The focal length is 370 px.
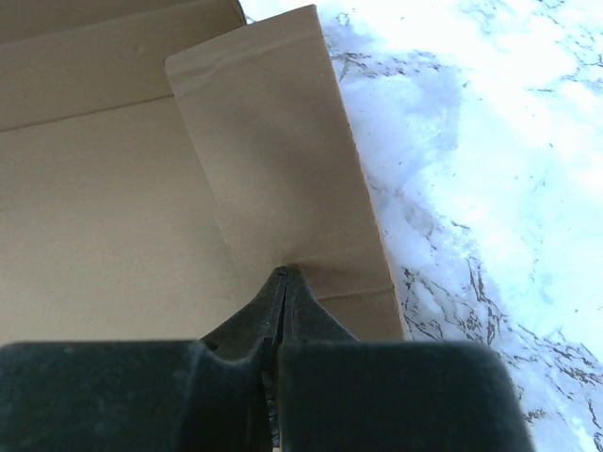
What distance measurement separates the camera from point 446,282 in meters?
0.174

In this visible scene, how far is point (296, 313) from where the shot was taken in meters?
0.095

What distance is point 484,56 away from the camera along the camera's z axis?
16.3 cm

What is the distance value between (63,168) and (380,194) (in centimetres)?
17.3

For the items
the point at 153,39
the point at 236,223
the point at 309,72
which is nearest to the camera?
the point at 309,72

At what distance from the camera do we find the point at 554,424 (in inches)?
6.54

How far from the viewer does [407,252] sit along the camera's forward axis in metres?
0.177

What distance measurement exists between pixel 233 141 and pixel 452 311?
126 millimetres

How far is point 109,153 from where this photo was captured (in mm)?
198

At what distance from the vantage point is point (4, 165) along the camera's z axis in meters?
0.208

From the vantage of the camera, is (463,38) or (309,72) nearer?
(309,72)

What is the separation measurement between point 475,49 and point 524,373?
149 mm

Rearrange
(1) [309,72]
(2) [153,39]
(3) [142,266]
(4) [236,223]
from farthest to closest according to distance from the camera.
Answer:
(3) [142,266], (2) [153,39], (4) [236,223], (1) [309,72]

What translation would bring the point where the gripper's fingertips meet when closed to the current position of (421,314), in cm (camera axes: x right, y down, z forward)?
(6.2, 2.2, 2.8)

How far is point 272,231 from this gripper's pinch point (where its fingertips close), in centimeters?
2.0

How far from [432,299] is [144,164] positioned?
163 mm

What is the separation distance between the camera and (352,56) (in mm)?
177

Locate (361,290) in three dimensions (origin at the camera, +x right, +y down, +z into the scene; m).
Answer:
(0.022, 0.024, 0.146)

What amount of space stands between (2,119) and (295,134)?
17.8 cm

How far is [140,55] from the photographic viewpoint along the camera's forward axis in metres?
0.184

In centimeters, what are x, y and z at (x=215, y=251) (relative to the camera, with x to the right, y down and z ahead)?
(-4.7, 1.2, 19.6)

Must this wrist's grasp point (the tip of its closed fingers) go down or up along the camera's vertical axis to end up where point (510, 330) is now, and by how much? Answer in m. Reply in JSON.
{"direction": "down", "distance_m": 0.028}

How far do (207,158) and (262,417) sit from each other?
0.113 metres

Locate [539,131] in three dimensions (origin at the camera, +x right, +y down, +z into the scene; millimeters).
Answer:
(103, -43, 160)

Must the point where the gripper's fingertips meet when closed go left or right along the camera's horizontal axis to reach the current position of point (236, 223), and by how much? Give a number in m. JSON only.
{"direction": "left", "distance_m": 0.022}

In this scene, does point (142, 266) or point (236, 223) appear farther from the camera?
point (142, 266)

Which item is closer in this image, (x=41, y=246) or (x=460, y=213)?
(x=460, y=213)
